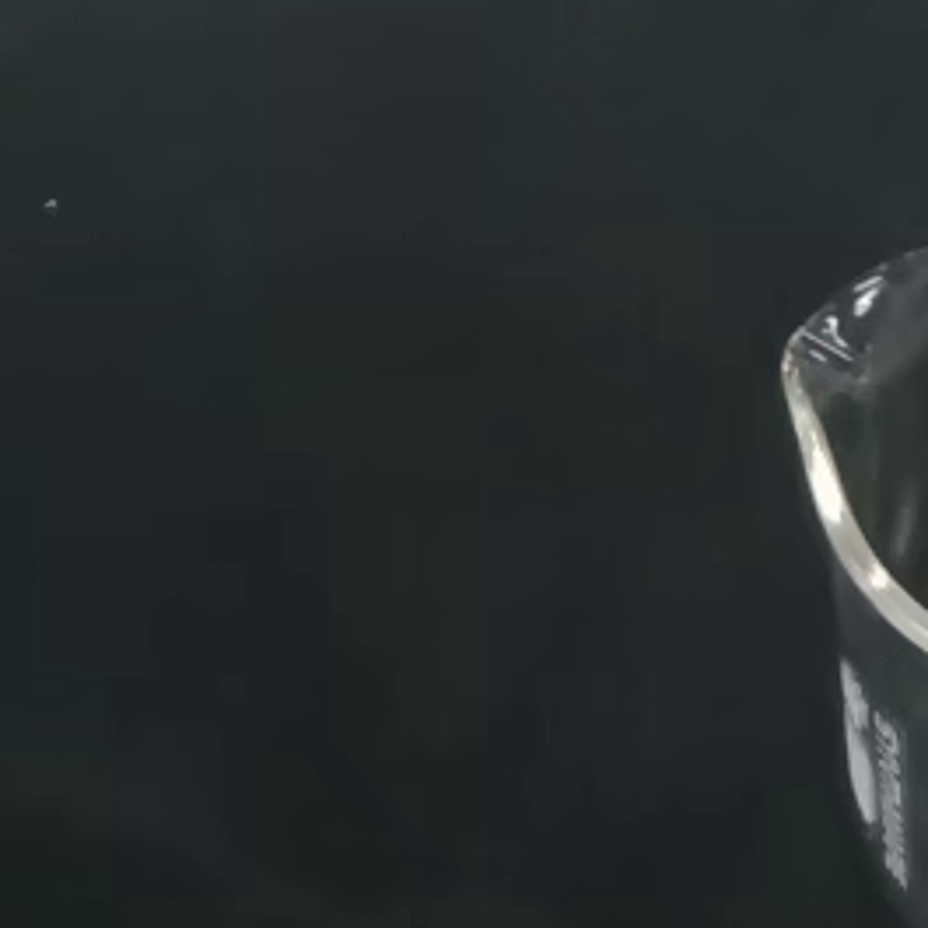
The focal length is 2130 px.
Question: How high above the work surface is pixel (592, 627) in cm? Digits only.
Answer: 0.0

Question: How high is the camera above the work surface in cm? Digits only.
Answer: 29.9

